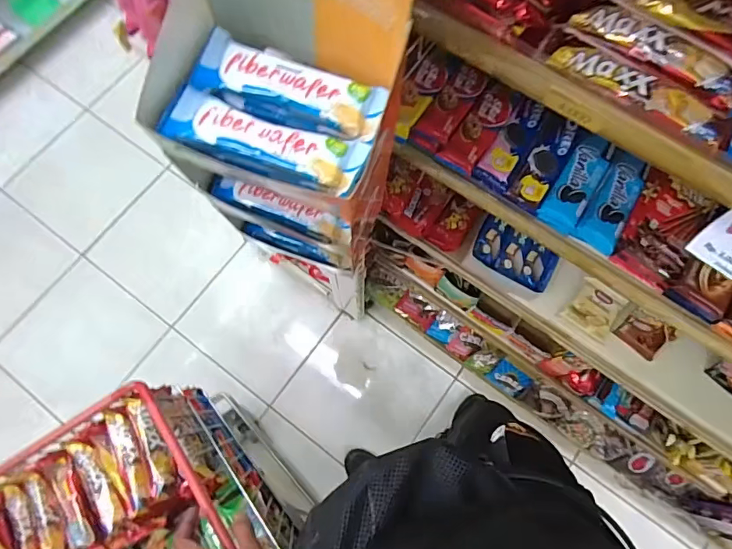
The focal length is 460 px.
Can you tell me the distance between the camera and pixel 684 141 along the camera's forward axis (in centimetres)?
37.0

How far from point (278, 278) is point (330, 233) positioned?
1.03 metres

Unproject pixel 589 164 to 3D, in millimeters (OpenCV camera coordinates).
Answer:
(284, -140, 586)

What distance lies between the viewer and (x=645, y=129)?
0.38 metres

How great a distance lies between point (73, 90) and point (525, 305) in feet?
5.75

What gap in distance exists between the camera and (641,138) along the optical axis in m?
0.39

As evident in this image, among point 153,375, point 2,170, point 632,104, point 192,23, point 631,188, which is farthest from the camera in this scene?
point 2,170

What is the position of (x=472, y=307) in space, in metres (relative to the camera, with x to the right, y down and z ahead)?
(0.230, 0.072, 0.996)

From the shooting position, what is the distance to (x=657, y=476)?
1105 millimetres

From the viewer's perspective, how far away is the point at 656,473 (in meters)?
1.10

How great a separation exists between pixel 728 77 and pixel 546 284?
17.61 inches

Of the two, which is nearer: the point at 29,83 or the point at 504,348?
the point at 504,348

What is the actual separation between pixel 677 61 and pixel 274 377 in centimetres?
122.9

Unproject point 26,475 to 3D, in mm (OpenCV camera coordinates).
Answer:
(-492, 292, 670)

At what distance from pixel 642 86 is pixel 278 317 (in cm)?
119.2

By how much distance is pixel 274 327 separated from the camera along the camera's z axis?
1420mm

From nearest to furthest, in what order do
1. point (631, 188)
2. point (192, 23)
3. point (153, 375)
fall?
point (192, 23) < point (631, 188) < point (153, 375)

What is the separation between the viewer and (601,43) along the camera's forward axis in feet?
1.34

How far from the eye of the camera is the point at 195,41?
1.058 feet

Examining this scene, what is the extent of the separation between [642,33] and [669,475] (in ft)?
3.57

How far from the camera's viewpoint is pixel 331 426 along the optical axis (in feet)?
4.49

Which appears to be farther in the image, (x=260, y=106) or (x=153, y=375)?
(x=153, y=375)

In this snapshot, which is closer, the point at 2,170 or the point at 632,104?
the point at 632,104
